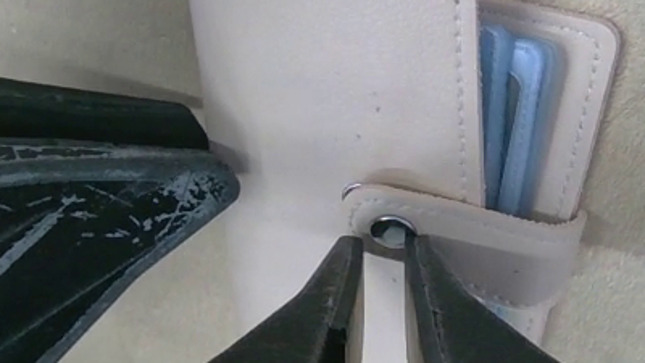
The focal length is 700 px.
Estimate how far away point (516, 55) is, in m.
0.133
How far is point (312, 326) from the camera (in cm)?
9.4
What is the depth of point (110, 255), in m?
0.140
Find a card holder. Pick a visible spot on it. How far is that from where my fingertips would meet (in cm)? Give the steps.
Where the fingertips would meet: at (382, 249), depth ≈ 15.0 cm
Card holder: at (336, 41), depth ≈ 13.7 cm
Ahead = object depth − fingertip depth = 13.7 − 15.0 = -1.3 cm
Right of the fingertips ≈ -0.9 cm
Down from the fingertips ≈ -4.2 cm
Distance = √(ahead² + right² + down²) = √((-1.3)² + (-0.9)² + (-4.2)²) = 4.5 cm
